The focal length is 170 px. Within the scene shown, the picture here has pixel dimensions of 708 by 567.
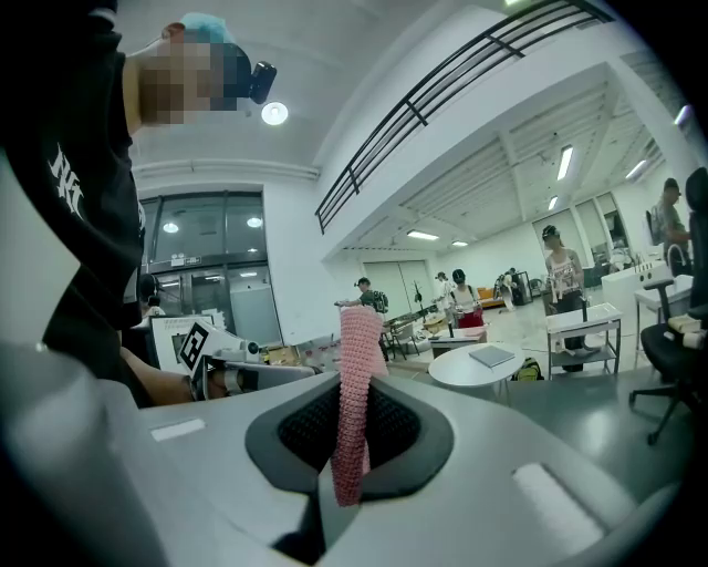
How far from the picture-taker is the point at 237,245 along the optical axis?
3.327m

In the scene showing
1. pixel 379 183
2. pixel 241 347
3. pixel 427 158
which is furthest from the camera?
pixel 379 183

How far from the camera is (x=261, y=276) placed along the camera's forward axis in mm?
3534

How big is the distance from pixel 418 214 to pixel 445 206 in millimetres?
672

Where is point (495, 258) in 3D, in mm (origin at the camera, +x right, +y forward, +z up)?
(5128, 4927, 1098)

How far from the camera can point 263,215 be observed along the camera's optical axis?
3.566 meters

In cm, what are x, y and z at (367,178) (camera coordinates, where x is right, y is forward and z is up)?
(26.0, 263.8, 194.7)

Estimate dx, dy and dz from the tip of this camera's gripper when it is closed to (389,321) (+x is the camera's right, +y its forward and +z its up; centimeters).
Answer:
(114.6, 494.5, -96.3)

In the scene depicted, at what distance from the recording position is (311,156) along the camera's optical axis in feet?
11.943

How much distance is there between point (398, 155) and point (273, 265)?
311.3cm

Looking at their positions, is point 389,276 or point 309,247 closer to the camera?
point 309,247

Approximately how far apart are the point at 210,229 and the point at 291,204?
206.9cm

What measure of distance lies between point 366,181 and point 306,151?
221.7cm

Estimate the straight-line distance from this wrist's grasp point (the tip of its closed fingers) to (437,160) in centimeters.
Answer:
224.3

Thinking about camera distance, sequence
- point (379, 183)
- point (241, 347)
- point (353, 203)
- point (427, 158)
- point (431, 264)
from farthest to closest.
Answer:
point (431, 264), point (353, 203), point (379, 183), point (427, 158), point (241, 347)

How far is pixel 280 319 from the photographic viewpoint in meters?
3.276

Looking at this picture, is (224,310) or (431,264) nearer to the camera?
(224,310)

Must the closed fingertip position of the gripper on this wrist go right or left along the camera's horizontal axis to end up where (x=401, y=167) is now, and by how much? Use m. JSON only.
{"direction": "right", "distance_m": 0.635}

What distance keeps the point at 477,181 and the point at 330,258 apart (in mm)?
3622

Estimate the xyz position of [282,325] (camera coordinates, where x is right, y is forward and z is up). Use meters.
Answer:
(-1.460, 3.274, -0.748)

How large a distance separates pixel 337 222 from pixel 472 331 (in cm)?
296.4

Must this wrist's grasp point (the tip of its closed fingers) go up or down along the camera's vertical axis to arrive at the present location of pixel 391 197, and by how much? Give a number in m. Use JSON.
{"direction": "up", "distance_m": 1.318}

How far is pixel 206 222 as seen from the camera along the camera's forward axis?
3.004 metres

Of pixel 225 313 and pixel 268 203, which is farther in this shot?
pixel 268 203

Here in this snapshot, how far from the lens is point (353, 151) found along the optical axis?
284.3cm

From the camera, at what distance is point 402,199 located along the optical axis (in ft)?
7.282

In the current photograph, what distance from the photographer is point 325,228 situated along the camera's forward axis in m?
4.006
